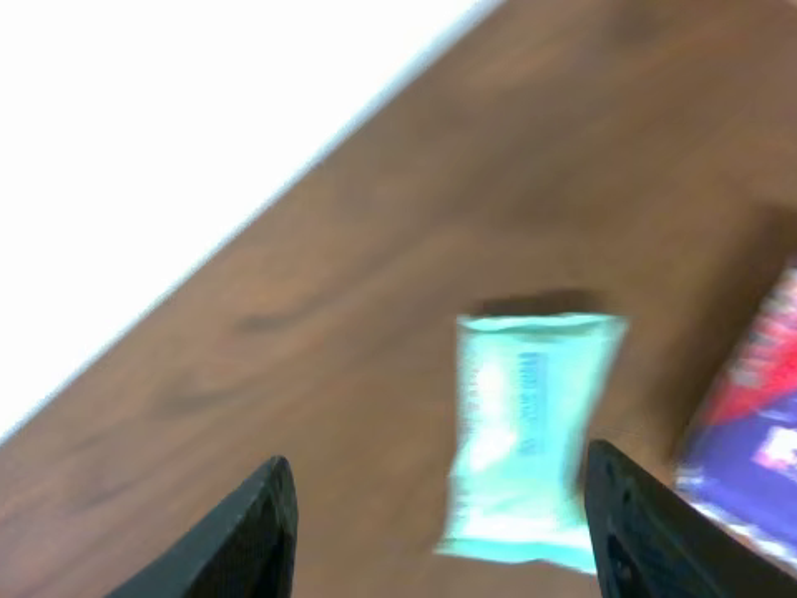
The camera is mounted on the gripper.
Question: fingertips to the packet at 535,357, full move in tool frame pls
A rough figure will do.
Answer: Shift 6 centimeters right, 8 centimeters down and 19 centimeters forward.

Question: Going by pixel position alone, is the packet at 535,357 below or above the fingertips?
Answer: The packet at 535,357 appears above the fingertips in the frame.

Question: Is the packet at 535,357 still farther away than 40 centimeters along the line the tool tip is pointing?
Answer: No.

